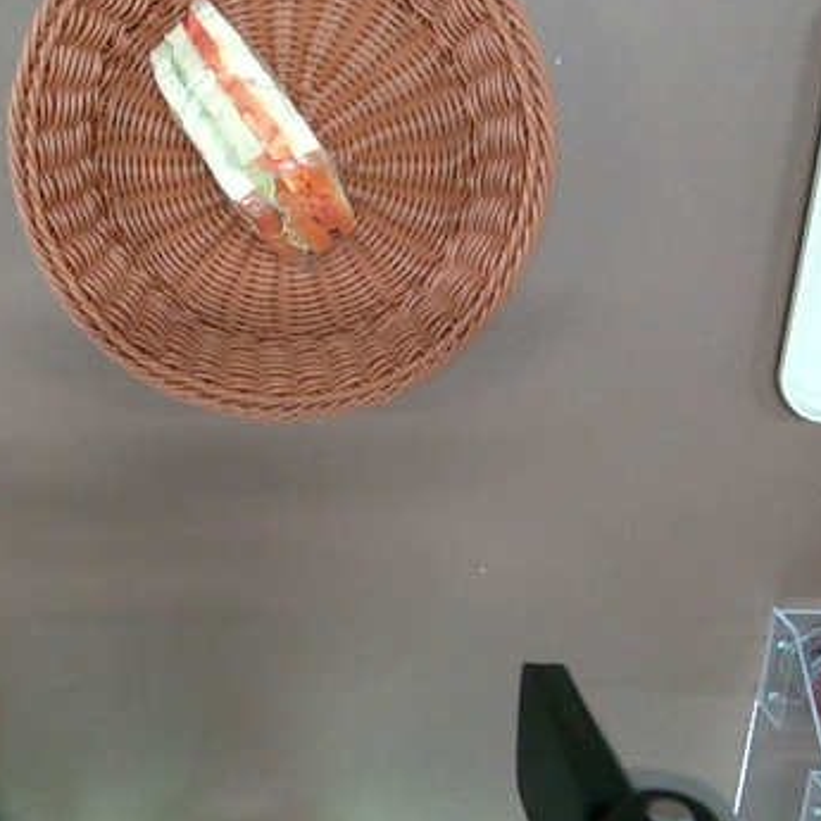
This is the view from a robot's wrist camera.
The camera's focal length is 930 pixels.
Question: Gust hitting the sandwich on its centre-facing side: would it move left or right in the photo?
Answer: left

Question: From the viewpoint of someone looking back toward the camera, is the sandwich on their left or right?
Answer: right

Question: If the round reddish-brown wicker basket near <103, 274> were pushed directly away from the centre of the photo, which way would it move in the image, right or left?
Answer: left

